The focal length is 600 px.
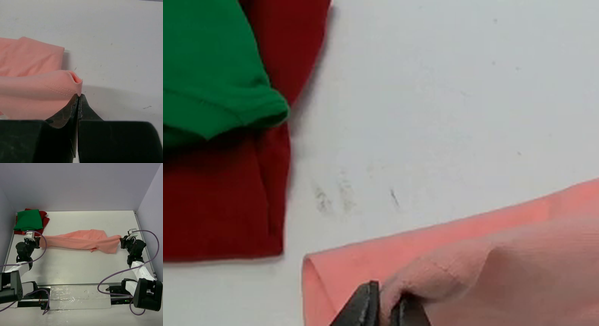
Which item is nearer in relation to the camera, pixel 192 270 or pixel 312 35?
pixel 192 270

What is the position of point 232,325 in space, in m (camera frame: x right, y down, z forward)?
(-0.070, 0.077, 0.277)

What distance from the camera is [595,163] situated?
346mm

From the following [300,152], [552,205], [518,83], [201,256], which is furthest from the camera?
[518,83]

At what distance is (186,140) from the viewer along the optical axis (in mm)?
293

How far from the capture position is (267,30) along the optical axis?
38.0 cm

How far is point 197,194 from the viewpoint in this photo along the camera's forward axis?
0.296 metres

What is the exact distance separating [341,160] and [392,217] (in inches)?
1.91

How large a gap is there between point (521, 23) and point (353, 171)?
6.92 inches

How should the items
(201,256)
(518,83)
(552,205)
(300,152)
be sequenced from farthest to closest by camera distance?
(518,83) > (300,152) > (552,205) > (201,256)

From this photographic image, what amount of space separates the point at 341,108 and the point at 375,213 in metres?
0.080

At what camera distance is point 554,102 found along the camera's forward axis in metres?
0.376

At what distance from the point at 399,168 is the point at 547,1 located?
193 mm

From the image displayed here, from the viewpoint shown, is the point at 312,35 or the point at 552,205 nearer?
the point at 552,205

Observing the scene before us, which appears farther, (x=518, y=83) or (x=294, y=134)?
(x=518, y=83)

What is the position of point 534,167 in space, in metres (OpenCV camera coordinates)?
(0.089, 0.003, 0.342)

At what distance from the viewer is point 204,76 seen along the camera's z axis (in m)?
0.302

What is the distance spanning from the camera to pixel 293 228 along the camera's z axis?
31.3 centimetres

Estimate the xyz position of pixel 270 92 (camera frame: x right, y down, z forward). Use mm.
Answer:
(-57, -35, 318)

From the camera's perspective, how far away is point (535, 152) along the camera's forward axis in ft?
1.148

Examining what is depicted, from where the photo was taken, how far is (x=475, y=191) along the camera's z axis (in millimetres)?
330

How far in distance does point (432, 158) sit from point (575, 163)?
0.276ft

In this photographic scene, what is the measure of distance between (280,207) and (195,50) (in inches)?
3.53
